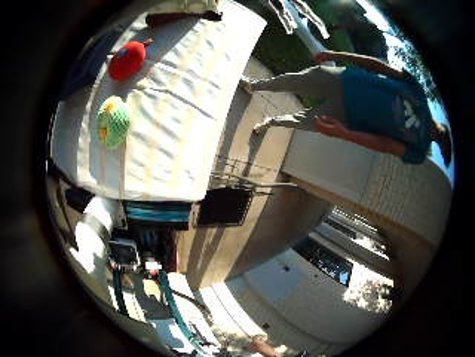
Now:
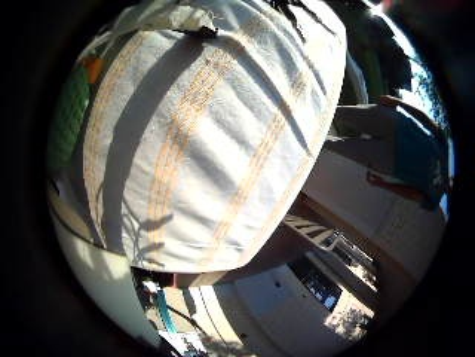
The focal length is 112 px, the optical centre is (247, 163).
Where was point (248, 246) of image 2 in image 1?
[197, 176]
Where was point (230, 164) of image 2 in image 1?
[175, 128]
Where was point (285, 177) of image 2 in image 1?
[203, 133]
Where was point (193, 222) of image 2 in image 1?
[165, 154]
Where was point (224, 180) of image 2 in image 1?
[174, 134]
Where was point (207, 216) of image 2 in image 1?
[170, 151]
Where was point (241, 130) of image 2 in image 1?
[176, 116]
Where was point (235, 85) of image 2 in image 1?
[172, 103]
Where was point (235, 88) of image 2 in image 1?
[172, 104]
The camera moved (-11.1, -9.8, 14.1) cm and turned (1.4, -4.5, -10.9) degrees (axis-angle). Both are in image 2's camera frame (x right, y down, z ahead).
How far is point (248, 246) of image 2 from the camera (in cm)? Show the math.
Match in image 1: (197, 176)
Lens distortion: too large to triangulate
Depth by eye ≈ 13.5 cm
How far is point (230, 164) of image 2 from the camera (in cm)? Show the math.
Match in image 1: (175, 128)
Lens distortion: too large to triangulate
Depth by eye ≈ 8.3 cm
